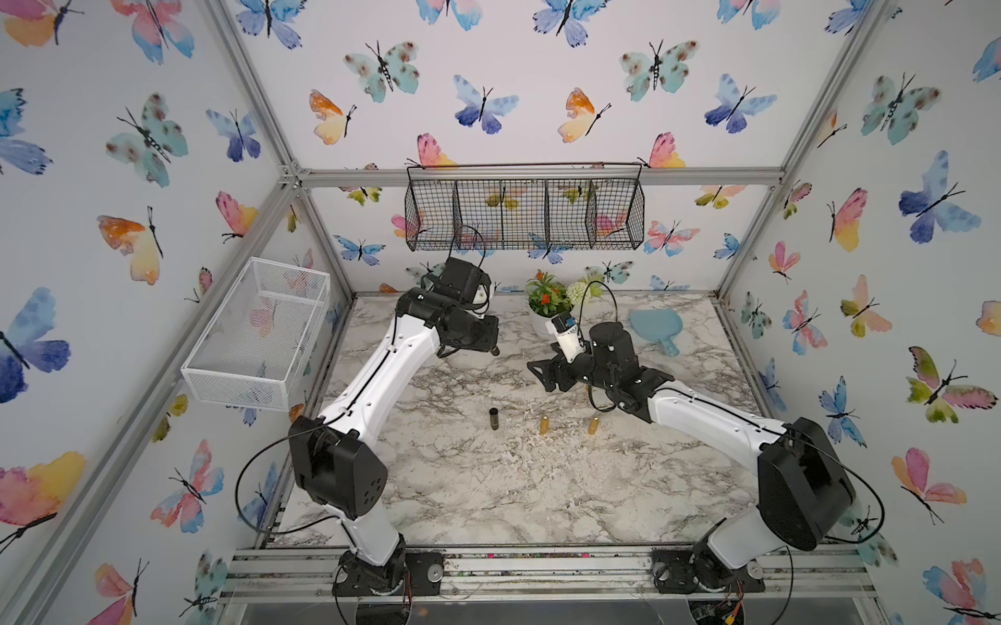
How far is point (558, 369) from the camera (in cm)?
73.7
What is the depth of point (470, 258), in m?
1.172
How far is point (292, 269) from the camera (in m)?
0.773
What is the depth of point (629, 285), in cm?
124.7
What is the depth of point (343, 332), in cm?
119.2
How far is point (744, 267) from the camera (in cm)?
115.7
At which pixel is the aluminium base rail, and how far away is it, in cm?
(255, 573), 76.3 cm
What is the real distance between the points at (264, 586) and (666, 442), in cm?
88.0
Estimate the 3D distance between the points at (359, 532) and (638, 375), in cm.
48.8
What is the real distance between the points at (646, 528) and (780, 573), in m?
0.257
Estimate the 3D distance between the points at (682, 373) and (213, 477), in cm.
107.1
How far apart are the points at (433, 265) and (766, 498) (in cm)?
99.9
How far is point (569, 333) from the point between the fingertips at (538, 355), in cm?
13.1
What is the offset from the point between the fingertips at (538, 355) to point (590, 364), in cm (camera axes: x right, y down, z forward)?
8.9, 0.9, -11.6
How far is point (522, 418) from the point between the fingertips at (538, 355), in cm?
21.1
